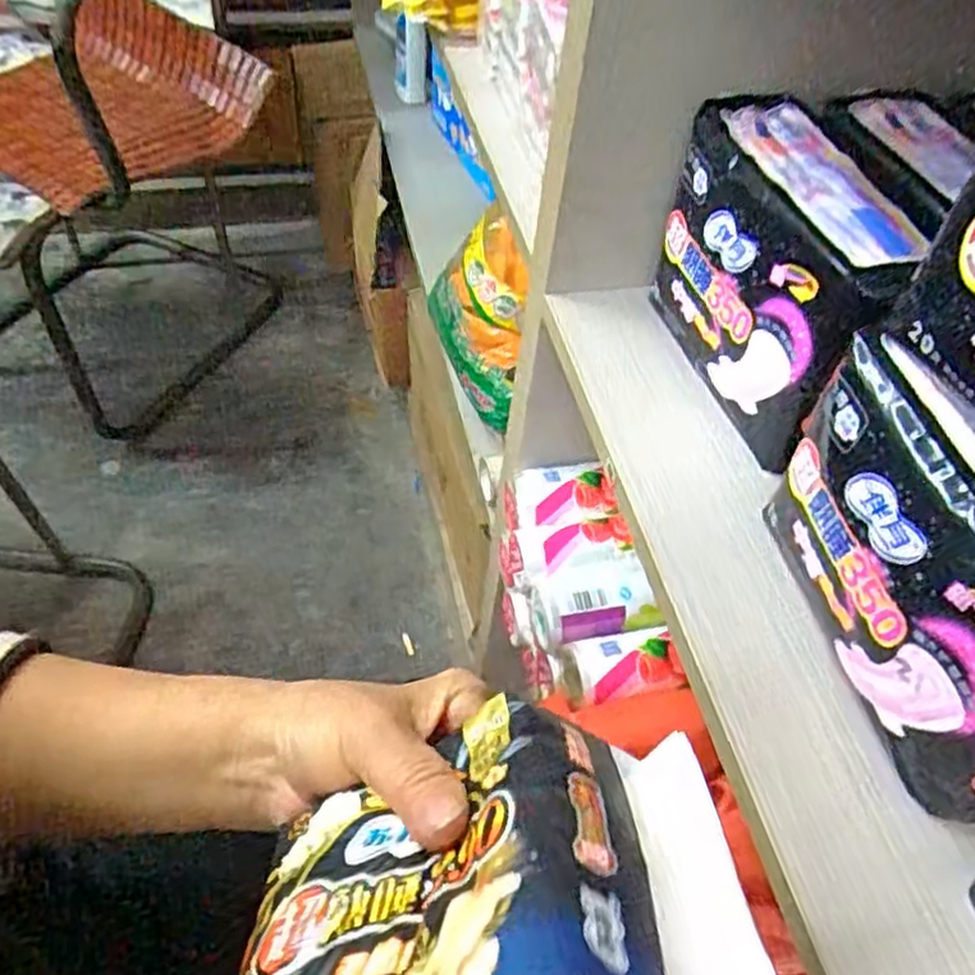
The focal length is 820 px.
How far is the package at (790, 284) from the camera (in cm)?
44.3
